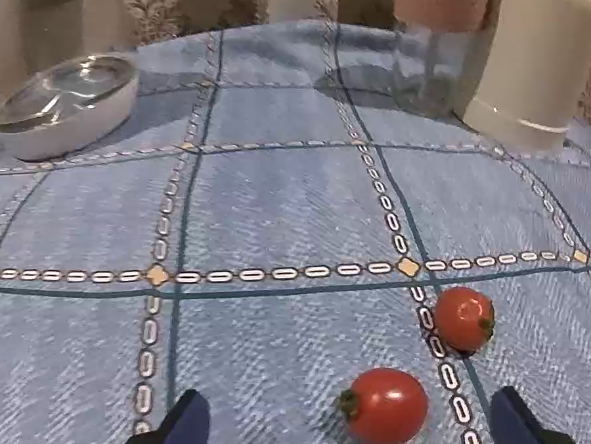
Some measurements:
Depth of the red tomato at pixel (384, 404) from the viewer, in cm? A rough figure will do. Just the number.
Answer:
13
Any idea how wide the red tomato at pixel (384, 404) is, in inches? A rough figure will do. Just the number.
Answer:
1
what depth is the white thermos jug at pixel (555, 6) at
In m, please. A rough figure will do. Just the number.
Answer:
0.25
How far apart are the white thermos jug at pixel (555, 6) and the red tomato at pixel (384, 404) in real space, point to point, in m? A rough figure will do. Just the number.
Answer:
0.34
